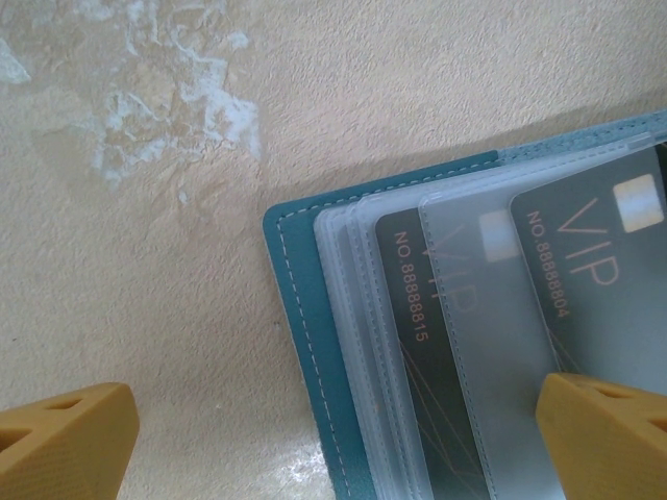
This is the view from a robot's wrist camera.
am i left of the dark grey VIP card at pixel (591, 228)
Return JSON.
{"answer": true}
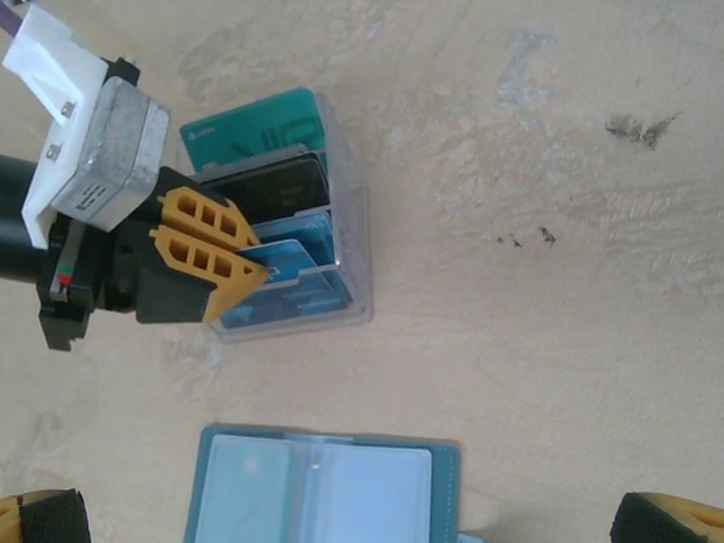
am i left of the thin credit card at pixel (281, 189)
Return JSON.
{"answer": false}
